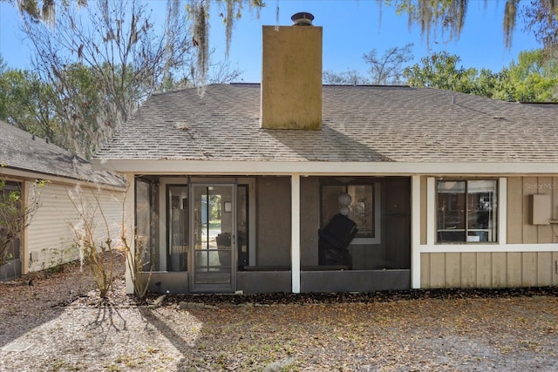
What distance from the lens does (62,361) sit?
13.8 ft

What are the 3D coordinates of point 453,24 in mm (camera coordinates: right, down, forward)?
(2492, -2300, 5746)

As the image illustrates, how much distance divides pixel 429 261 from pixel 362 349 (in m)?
3.39

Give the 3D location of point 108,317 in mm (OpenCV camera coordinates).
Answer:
(-2461, 1901, 5820)

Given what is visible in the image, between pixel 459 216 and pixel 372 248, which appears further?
pixel 372 248

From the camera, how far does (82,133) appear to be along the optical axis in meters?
20.2

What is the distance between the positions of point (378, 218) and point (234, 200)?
13.0 feet

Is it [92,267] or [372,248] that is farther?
[372,248]

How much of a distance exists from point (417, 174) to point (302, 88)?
2996 millimetres

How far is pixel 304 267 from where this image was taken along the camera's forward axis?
25.7ft

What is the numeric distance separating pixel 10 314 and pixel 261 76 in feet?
20.3

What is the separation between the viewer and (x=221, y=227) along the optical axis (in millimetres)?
7324

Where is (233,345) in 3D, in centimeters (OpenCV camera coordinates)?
(-53, 185, 467)

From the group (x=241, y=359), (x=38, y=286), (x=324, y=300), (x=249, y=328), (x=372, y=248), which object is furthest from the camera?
(x=372, y=248)

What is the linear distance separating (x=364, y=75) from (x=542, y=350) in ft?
76.0

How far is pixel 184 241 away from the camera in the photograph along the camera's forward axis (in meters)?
7.58

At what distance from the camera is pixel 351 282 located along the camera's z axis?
729 cm

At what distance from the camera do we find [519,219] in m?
7.46

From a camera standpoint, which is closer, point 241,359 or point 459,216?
point 241,359

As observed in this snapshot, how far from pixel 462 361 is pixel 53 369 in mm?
4172

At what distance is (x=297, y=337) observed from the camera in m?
4.96

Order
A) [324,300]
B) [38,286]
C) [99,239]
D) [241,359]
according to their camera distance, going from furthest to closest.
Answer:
[99,239] > [38,286] > [324,300] > [241,359]

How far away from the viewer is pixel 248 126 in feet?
27.3
